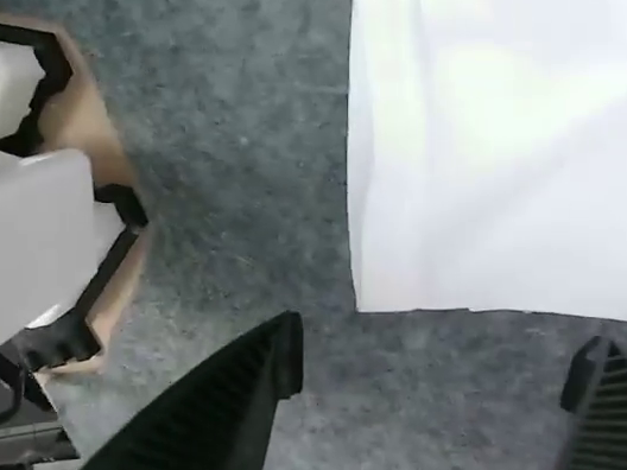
Query: Estimate the camera's range to the surface at (417, 427). Give it in cm.
Result: About 20.0 cm from the camera.
Query: Estimate the camera's range to the surface at (549, 202). Give it in cm.
Result: About 15.3 cm from the camera.
Query: Estimate the camera's range to the surface at (565, 87). Give it in cm.
Result: About 14.0 cm from the camera.
Query: Estimate the camera's range to the surface at (192, 230). Give it in cm.
Result: About 18.2 cm from the camera.
Query: Estimate the camera's range to the surface at (103, 86). Give it in cm.
Result: About 16.7 cm from the camera.
Query: Estimate the camera's range to the surface at (52, 172). Give it in cm.
Result: About 13.9 cm from the camera.
Query: If I'm looking through this camera, how far away is the surface at (432, 412), in cm?
Result: 19.6 cm or so.
Query: Based on this photo, what's the distance between the surface at (549, 202) and the surface at (432, 412), in cm?
Result: Somewhere around 8.8 cm.
